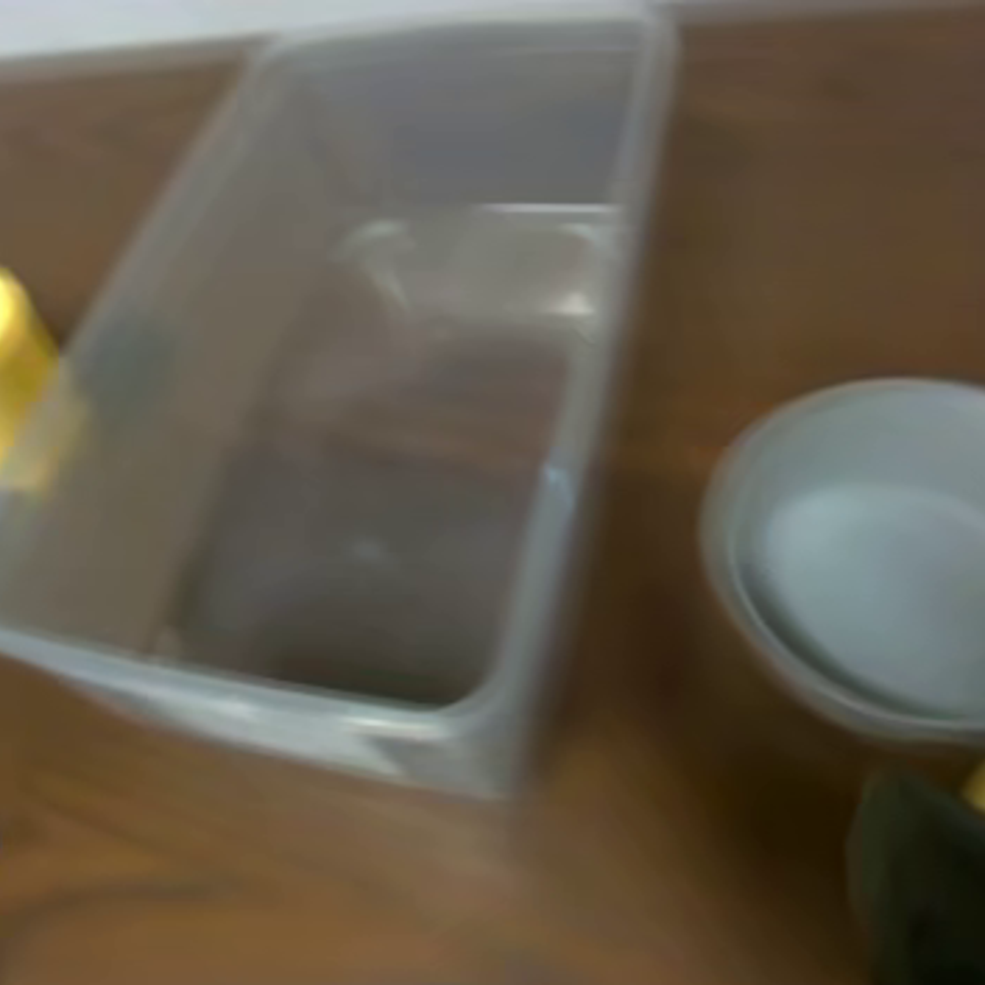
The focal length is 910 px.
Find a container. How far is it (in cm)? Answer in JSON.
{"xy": [933, 531], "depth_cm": 31.1}
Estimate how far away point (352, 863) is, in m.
0.300
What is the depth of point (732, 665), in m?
0.304
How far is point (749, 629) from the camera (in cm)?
30.8
